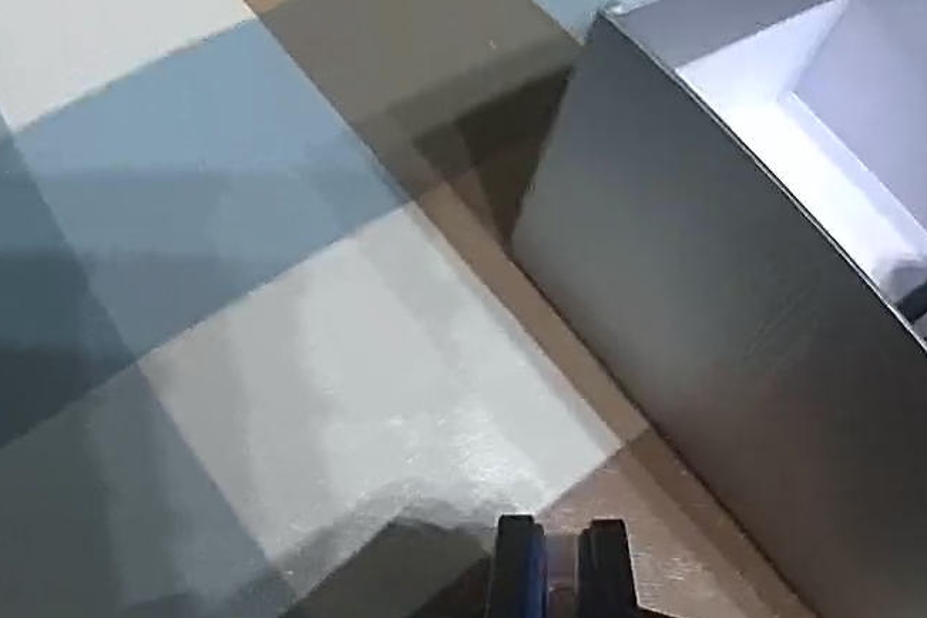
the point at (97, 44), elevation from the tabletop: 0 inches
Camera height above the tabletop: 6 inches
